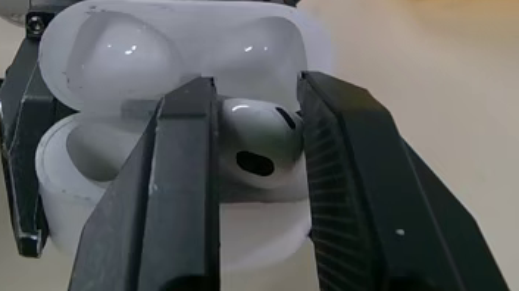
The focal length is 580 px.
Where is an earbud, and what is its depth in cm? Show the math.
Position in the image: (260, 137)
Endpoints: (261, 102), (261, 187)
Size in the image = 187 - 102 = 85 px
Real size ≈ 1.5 cm
Distance from the camera = focal length × real size / size in the image = 580 × 1.5 / 85 = 10.2 cm
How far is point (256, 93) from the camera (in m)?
0.110
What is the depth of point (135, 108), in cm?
10.5
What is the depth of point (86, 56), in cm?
10.4
